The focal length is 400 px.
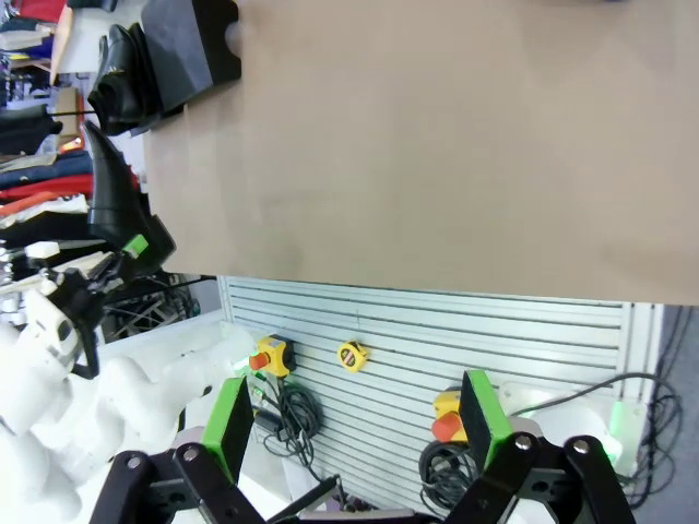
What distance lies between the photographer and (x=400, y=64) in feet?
1.44

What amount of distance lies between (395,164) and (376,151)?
3.4 cm

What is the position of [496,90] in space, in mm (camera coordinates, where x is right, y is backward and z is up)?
(155, -372, 190)

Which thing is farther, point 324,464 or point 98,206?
point 324,464

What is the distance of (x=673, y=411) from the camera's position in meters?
0.42

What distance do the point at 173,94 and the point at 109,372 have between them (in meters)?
0.64

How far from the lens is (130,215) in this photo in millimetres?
540

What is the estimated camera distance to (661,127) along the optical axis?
0.27 m

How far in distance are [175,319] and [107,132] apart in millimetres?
2900

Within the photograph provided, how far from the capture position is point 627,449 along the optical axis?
439 mm

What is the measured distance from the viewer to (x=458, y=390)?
0.65m

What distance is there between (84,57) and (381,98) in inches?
134.77

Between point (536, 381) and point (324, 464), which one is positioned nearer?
point (536, 381)

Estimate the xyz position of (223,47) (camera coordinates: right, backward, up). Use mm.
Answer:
(-223, -598, 390)

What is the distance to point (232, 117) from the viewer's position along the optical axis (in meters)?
0.68

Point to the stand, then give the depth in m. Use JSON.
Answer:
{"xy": [188, 49], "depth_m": 0.595}

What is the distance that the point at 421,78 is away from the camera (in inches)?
16.73

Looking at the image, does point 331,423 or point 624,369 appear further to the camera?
point 331,423
